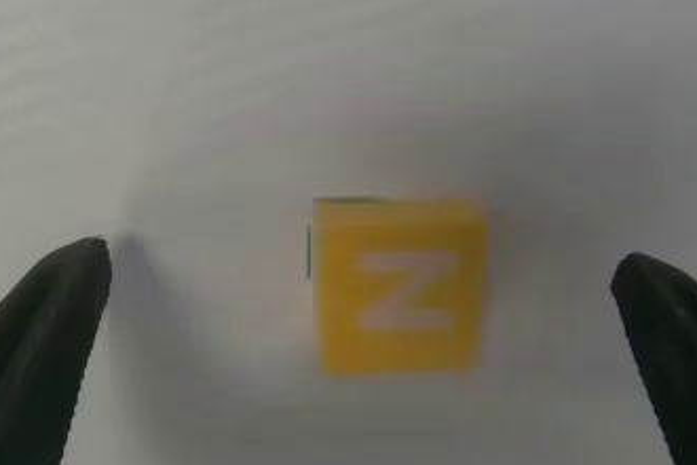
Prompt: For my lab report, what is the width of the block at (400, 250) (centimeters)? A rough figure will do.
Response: About 3 centimeters.

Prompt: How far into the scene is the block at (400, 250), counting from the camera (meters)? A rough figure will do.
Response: About 0.12 meters.

